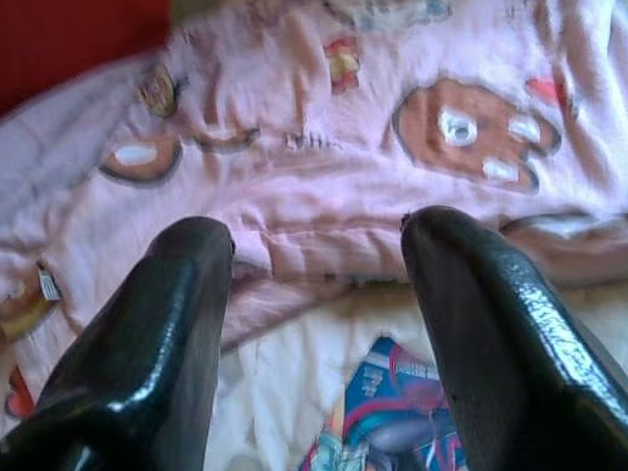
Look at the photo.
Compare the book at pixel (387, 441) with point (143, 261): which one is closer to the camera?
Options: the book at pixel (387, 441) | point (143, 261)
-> point (143, 261)
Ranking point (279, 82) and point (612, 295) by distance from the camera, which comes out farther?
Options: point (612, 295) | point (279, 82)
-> point (279, 82)
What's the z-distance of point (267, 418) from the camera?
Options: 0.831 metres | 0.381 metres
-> 0.381 metres
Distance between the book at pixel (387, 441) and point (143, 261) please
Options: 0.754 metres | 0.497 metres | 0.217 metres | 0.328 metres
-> 0.328 metres
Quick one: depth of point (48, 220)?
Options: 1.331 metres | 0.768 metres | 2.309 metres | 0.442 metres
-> 0.442 metres
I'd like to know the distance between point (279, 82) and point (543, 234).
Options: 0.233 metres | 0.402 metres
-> 0.402 metres
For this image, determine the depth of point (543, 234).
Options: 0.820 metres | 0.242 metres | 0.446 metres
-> 0.446 metres
